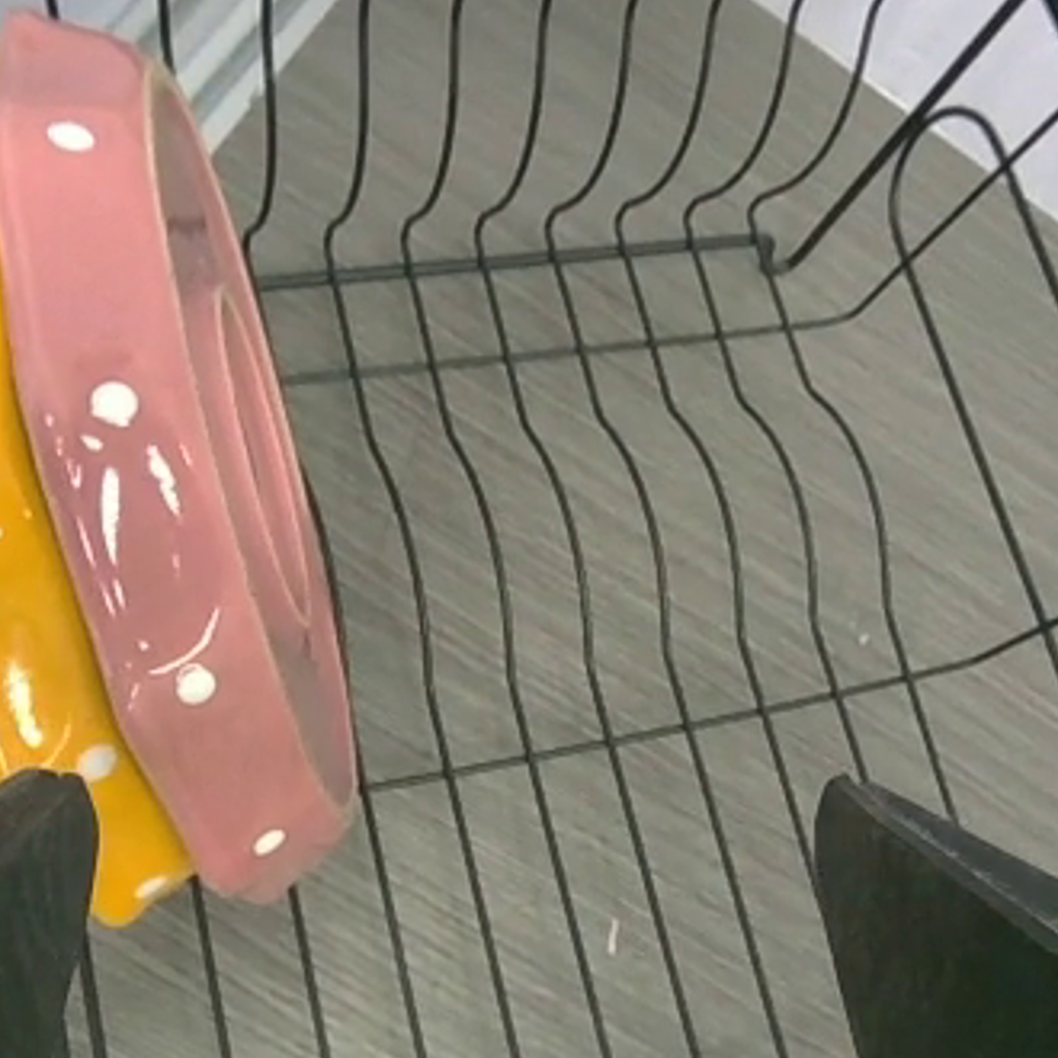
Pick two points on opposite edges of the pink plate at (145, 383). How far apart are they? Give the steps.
Physical size ≈ 16.7 cm
Opposite edges: (48, 19), (281, 892)
Size in pixels = √((281 − 48)² + (892 − 19)²) = 904 px
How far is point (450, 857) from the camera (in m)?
0.378
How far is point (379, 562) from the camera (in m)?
0.397
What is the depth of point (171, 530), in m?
0.199
